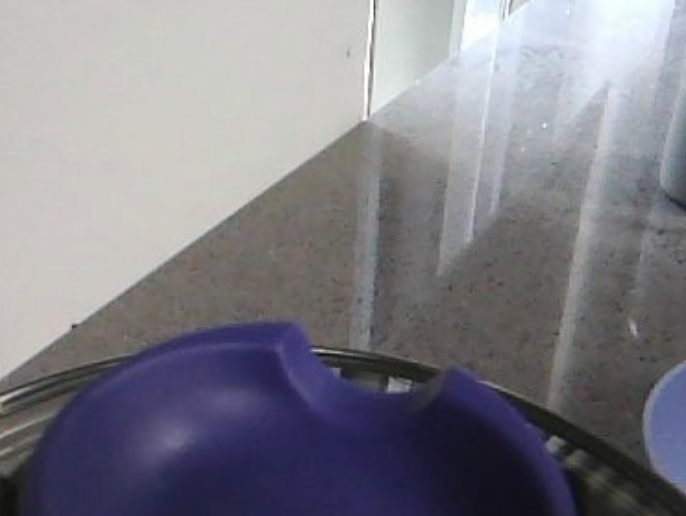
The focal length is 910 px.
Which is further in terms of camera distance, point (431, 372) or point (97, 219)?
point (97, 219)

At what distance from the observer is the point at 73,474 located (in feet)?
0.32

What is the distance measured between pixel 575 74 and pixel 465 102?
13.4 cm

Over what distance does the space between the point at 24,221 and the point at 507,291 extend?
0.876ft

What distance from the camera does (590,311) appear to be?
511 mm

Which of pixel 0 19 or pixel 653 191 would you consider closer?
pixel 0 19

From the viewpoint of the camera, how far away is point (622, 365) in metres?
0.47

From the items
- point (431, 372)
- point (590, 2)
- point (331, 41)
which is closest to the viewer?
point (431, 372)

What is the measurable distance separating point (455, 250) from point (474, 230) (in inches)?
1.23

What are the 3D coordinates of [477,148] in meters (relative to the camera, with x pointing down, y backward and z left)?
(-0.083, -0.696, -0.102)

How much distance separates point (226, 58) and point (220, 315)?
0.15 m

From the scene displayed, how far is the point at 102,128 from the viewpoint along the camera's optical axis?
44.5 cm

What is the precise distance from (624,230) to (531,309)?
0.12m

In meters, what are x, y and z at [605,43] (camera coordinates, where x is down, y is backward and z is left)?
(-0.215, -0.931, -0.262)

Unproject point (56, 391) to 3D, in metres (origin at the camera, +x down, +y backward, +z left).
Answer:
(0.026, -0.174, 0.055)

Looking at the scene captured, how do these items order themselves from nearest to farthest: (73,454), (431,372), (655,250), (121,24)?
1. (73,454)
2. (431,372)
3. (121,24)
4. (655,250)

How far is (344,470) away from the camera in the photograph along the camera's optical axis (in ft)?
0.36

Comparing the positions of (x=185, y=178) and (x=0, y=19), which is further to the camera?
(x=185, y=178)

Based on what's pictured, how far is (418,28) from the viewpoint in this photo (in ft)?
4.97

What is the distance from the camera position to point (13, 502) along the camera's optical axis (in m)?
0.10

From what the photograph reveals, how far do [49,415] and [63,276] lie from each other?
30.6 cm

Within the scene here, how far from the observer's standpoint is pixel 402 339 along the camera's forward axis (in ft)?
1.57

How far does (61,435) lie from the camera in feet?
0.33
